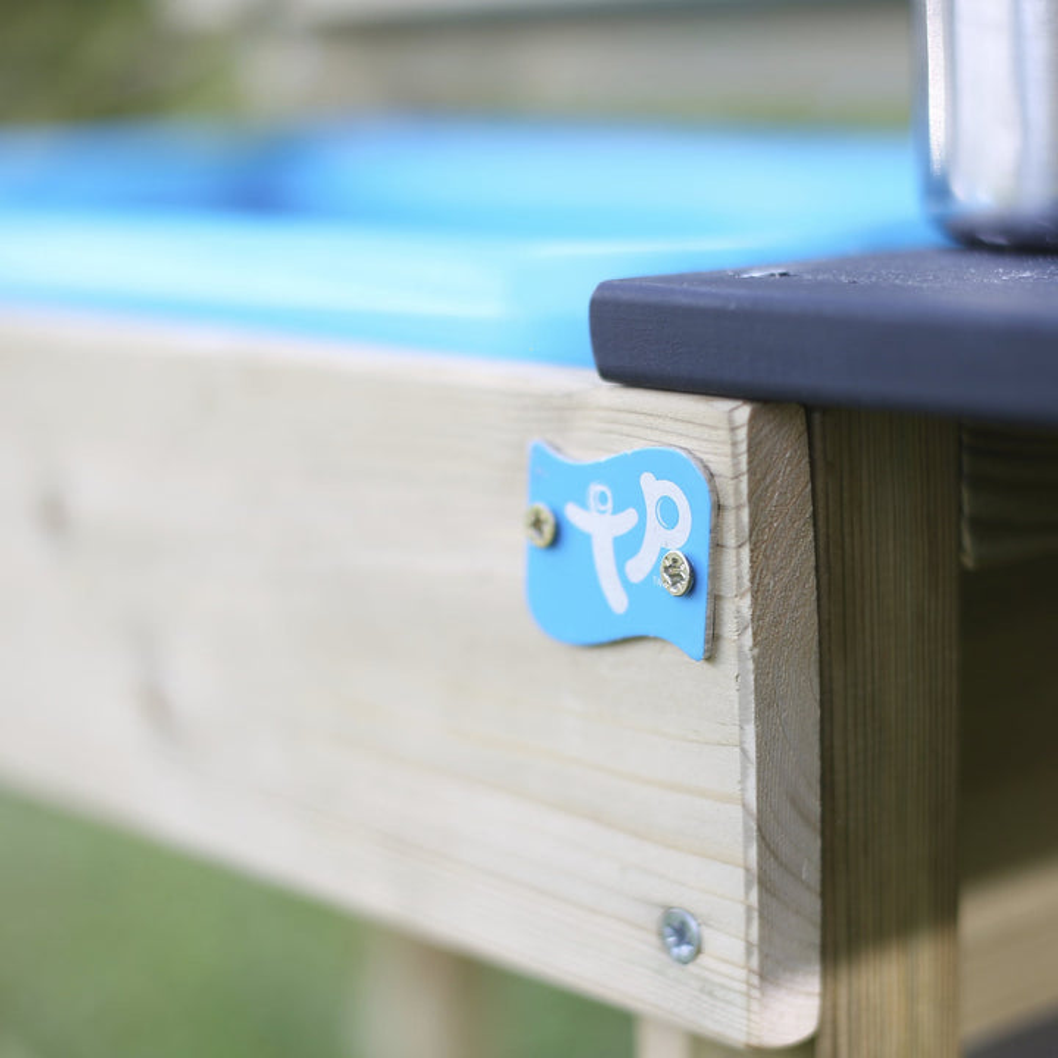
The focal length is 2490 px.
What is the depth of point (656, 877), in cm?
42.4
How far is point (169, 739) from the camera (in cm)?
54.6
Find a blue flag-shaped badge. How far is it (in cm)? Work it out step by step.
Location: (620, 547)
Opposite edges: (540, 441), (695, 659)
Size in the image = sqrt((695 - 540)^2 + (659 - 441)^2) = 267 px
Physical size ≈ 4.4 cm
Depth = focal length * physical size / size in the image = 2490 * 4.4 / 267 = 41.0 cm
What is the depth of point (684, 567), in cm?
39.6
